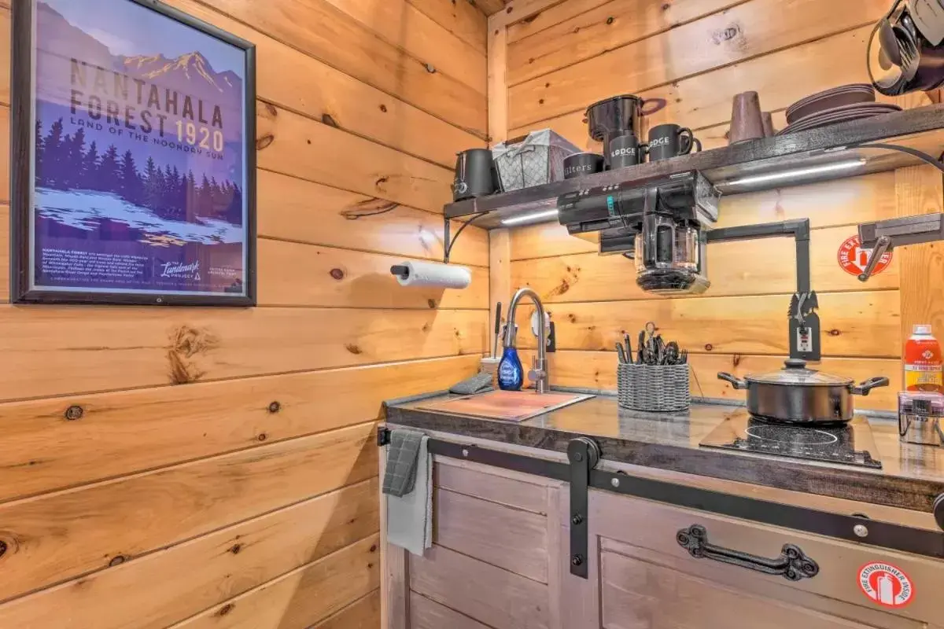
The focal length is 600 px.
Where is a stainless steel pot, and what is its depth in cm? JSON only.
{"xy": [801, 394], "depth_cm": 115.4}
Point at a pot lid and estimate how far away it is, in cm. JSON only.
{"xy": [798, 377], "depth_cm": 117.1}
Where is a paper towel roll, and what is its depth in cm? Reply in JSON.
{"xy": [431, 274], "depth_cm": 158.8}
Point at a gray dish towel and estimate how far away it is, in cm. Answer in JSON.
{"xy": [412, 507], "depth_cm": 144.9}
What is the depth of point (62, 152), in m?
1.038
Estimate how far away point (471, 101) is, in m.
1.947
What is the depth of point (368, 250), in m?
1.557
